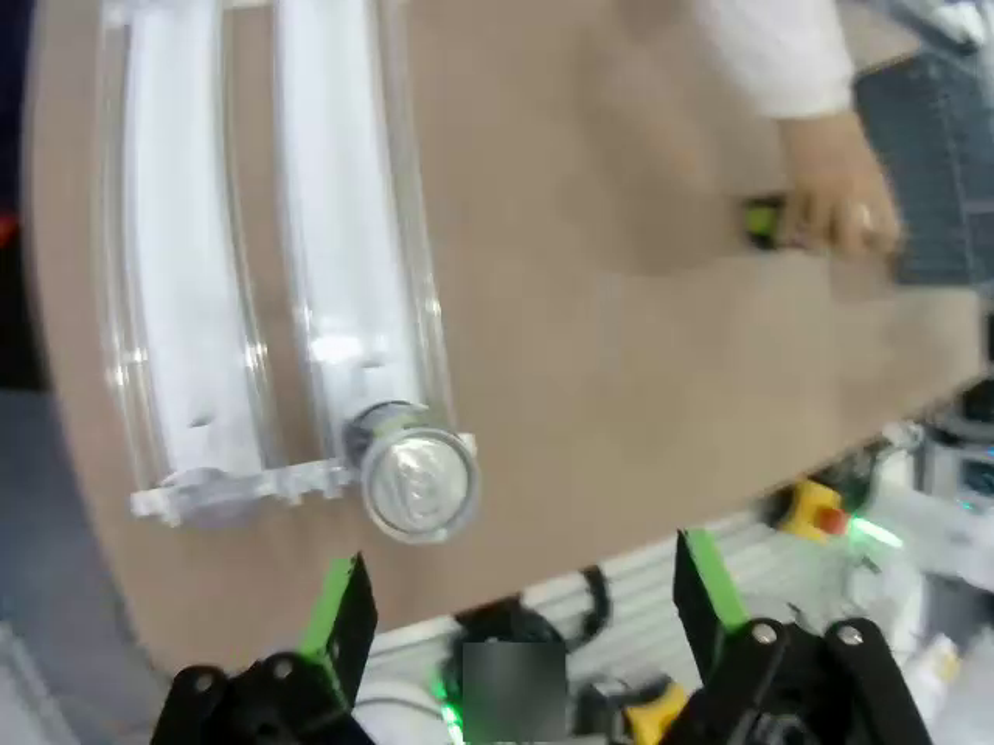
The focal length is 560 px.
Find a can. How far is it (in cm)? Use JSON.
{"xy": [420, 472], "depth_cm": 25.1}
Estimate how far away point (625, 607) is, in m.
0.647
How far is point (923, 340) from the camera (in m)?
0.634
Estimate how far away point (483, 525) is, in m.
0.423
